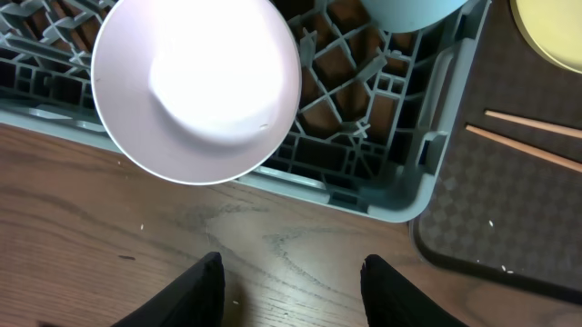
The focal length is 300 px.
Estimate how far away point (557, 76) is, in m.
0.29
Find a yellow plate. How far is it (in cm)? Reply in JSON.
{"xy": [548, 18], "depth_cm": 27.7}
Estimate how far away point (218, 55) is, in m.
0.19
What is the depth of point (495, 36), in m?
0.28
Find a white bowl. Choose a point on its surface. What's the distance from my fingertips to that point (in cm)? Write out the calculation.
Where the fingertips would meet: pixel (290, 268), depth ≈ 9.5 cm
White bowl: pixel (196, 64), depth ≈ 19.2 cm
Forward = object depth − fingertip depth = 19.2 − 9.5 = 9.7 cm
Right of the fingertips ≈ -6.2 cm
Down from the fingertips ≈ -9.8 cm
Straight-line distance = √(forward² + right² + down²) = √(9.7² + (-6.2)² + (-9.8)²) = 15.1 cm
